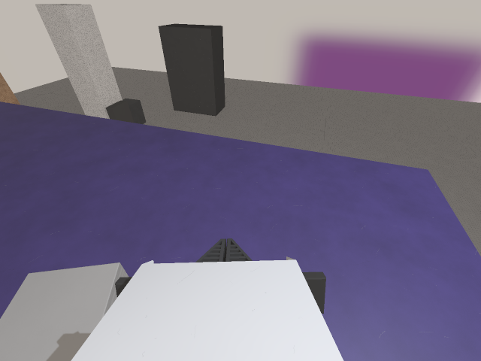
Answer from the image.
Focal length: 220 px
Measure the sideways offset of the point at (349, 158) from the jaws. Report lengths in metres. Right by 0.267 metres
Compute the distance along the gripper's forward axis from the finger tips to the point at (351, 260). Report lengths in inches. Around 4.6 inches
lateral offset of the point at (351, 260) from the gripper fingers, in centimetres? Right by 16.7 centimetres
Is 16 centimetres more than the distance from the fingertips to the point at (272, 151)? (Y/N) N
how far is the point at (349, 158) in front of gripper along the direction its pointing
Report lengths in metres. Around 0.343 metres
